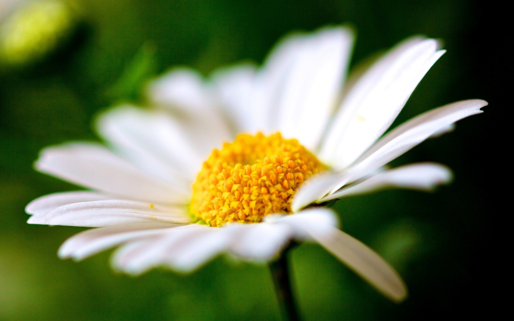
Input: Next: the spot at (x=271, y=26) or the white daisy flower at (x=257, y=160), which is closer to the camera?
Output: the white daisy flower at (x=257, y=160)
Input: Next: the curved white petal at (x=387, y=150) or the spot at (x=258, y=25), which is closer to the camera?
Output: the curved white petal at (x=387, y=150)
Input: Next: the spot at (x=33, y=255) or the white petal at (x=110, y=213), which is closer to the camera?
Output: the white petal at (x=110, y=213)
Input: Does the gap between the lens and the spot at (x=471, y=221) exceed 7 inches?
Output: no
